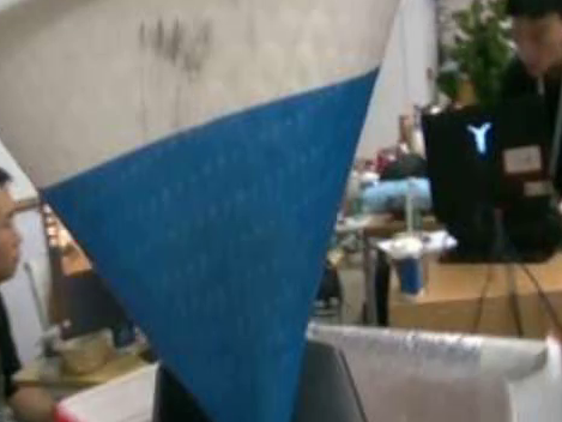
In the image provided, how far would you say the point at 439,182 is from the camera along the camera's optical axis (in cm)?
194.8

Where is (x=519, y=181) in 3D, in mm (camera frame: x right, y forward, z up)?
(668, 1796, 56)

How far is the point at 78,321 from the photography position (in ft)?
4.436

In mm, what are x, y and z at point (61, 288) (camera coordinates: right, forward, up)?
(-539, 1365, -140)

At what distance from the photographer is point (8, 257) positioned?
1.536 meters

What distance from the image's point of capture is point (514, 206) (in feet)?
5.909

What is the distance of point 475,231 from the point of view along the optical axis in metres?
1.893

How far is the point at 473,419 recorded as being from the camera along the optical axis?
1.431 feet

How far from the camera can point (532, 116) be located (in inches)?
70.91

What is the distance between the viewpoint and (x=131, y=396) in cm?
45.6

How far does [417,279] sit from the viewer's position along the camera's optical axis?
175.1cm
